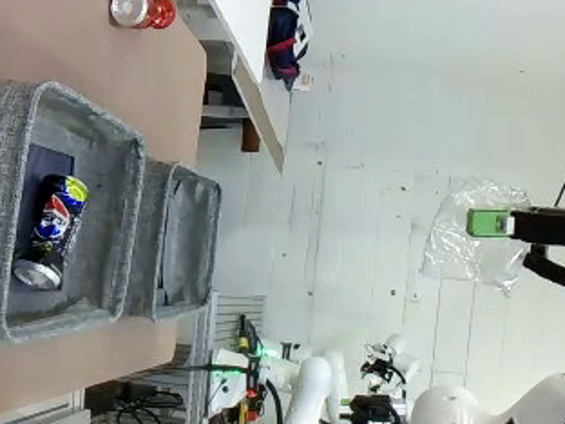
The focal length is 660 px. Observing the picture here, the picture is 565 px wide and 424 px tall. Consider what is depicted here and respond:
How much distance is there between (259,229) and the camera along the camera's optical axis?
12.207ft

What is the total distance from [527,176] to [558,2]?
3.873 ft

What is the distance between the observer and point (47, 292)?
0.699 meters

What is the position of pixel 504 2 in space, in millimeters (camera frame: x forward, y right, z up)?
(2722, 980, 944)

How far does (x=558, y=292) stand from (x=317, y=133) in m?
1.633

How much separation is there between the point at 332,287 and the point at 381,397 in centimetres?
162.4

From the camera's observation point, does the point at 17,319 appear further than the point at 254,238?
No

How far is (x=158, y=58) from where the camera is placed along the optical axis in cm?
100.9

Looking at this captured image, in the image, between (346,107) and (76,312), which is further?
(346,107)

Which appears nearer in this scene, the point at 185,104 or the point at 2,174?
the point at 2,174

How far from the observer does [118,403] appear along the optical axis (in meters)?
2.347

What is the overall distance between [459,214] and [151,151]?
0.557m

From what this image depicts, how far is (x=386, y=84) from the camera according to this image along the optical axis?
12.228ft

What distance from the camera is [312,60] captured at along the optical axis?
3.831 metres

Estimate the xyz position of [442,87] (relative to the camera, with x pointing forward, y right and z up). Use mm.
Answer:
(3661, 916, 721)

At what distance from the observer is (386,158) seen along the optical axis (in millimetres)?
3669

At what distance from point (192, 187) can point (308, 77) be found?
9.259ft

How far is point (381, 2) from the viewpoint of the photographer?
297.3cm

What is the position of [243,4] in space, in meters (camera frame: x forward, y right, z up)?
(1.566, -0.094, 0.512)

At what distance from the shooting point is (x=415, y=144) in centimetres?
365.2

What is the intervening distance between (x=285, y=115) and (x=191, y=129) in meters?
2.162

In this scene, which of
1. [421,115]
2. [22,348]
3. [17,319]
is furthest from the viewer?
[421,115]

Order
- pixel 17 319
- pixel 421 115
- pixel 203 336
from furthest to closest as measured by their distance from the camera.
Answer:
pixel 421 115, pixel 203 336, pixel 17 319
